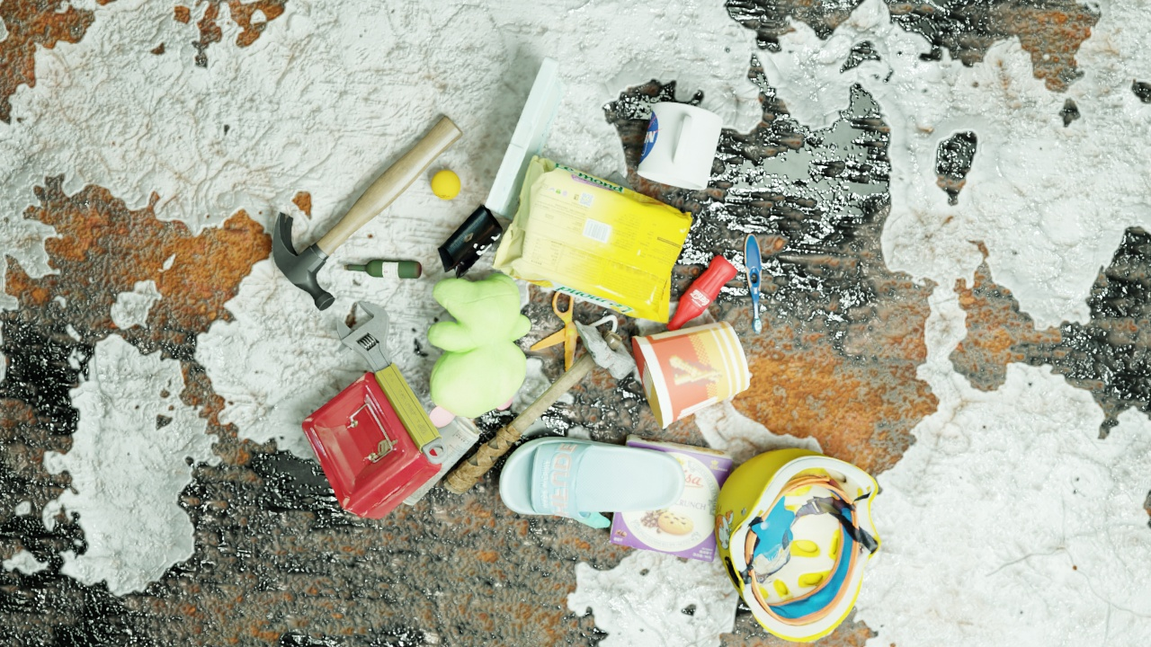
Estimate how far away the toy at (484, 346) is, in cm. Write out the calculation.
Opposite edges: (479, 279), (479, 416)
Actual size ~ 18.0 cm
Size in pixels = 416 - 279 = 137 px
Focal length ~ 830 px
Depth = focal length * actual size / size in pixels = 830 * 18.0 / 137 = 109.1 cm
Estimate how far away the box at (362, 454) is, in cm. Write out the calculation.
Opposite edges: (328, 401), (402, 501)
Actual size ~ 16.4 cm
Size in pixels = sqrt((402 - 328)**2 + (501 - 401)**2) = 124 px
Depth = focal length * actual size / size in pixels = 830 * 16.4 / 124 = 109.8 cm
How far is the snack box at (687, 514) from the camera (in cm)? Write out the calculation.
Opposite edges: (680, 444), (661, 552)
Actual size ~ 15.0 cm
Size in pixels = sqrt((680 - 661)**2 + (552 - 444)**2) = 110 px
Depth = focal length * actual size / size in pixels = 830 * 15.0 / 110 = 113.2 cm
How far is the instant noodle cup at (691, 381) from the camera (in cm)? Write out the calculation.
Opposite edges: (642, 385), (743, 351)
Actual size ~ 13.9 cm
Size in pixels = sqrt((743 - 642)**2 + (385 - 351)**2) = 107 px
Depth = focal length * actual size / size in pixels = 830 * 13.9 / 107 = 107.8 cm
